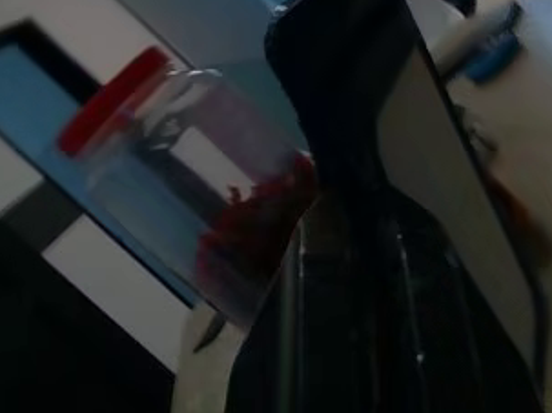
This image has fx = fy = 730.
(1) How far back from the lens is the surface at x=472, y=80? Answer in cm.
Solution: roughly 83.8cm
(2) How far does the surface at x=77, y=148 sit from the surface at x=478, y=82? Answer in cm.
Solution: roughly 45.8cm
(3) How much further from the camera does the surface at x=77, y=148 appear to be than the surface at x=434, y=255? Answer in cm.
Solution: roughly 52.2cm
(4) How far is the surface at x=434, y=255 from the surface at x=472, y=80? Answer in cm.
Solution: roughly 79.9cm
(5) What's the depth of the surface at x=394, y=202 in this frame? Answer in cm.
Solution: roughly 9.8cm
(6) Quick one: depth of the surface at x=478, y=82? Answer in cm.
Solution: roughly 81.1cm
